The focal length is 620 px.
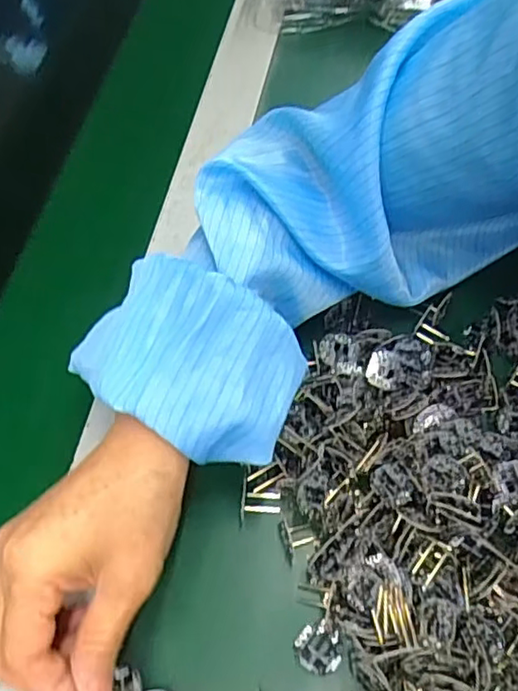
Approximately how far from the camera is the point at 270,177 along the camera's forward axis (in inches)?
13.98

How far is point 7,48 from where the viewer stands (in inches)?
75.80

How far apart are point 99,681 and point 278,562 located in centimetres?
14.3

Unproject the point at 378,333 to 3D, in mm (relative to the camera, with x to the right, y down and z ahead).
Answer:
(73, -7, 372)

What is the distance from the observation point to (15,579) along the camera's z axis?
25.2 cm

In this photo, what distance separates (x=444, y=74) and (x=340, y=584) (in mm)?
249

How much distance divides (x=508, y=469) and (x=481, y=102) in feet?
0.60

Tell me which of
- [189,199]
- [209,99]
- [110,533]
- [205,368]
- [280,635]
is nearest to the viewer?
[110,533]

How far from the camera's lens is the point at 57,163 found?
1.15 m

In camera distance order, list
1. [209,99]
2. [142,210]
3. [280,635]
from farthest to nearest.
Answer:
[142,210], [209,99], [280,635]

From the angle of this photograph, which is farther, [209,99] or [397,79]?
[209,99]

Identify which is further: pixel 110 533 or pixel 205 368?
pixel 205 368

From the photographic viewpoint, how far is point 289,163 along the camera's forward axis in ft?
1.22

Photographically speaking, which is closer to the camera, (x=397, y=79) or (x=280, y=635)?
(x=397, y=79)

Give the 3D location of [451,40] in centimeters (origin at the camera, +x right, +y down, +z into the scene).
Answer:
(9.0, -14.2, 28.9)

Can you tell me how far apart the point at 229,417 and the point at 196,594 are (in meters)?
0.14

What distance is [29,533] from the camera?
25.6 centimetres

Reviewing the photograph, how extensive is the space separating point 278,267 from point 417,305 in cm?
10.6

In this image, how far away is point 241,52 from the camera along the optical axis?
551 millimetres

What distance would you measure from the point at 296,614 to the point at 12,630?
0.19 meters

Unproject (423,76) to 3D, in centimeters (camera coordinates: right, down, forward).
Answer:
(7.9, -12.9, 29.9)

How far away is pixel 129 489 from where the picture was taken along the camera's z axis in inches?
10.72

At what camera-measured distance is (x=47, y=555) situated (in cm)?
25.2
